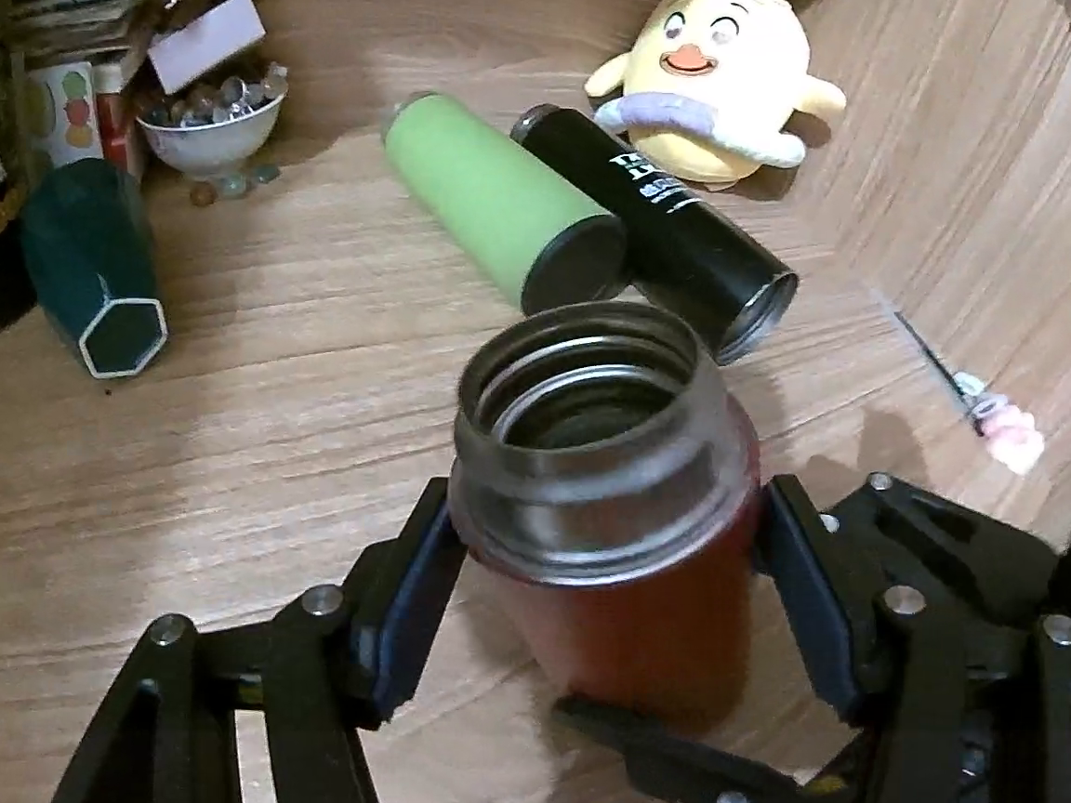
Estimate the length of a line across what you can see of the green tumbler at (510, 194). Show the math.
Physical span ~ 6.0 cm
Edge pixels: (467, 252), (537, 159)
Span in pixels = sqrt((537 - 467)**2 + (252 - 159)**2) = 116 px
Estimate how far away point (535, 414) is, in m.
0.108
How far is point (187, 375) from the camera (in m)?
0.199
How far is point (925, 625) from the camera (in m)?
0.066
